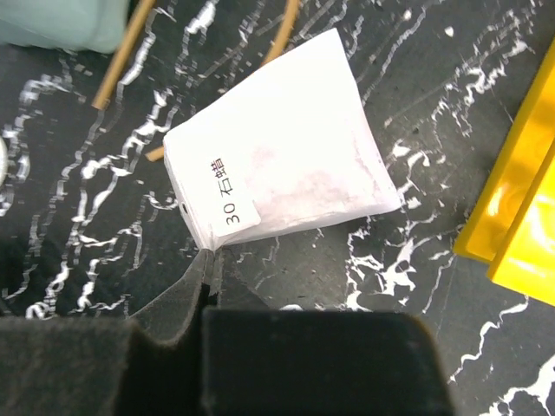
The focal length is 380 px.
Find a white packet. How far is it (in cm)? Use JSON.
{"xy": [275, 165], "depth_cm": 12.1}
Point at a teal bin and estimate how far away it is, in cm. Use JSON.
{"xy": [75, 25], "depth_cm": 25.2}
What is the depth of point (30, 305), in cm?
38.7
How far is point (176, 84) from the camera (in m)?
0.298
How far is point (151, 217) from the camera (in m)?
0.317
